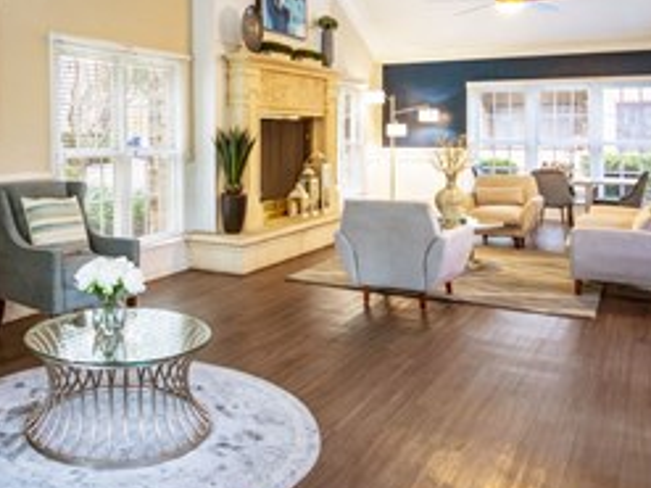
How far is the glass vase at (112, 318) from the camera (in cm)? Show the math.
Endpoints: (92, 318), (127, 318)
Physical size ≈ 15.2 cm
Apparent size = 127 − 92 = 35 px
Focal length ≈ 710 px
Depth = focal length × physical size ÷ apparent size = 710 × 15.2 ÷ 35 = 308.3 cm
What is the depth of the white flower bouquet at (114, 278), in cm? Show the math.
Endpoints: (74, 281), (145, 281)
Physical size ≈ 30.5 cm
Apparent size = 145 − 74 = 71 px
Depth = focal length × physical size ÷ apparent size = 710 × 30.5 ÷ 71 = 305.0 cm
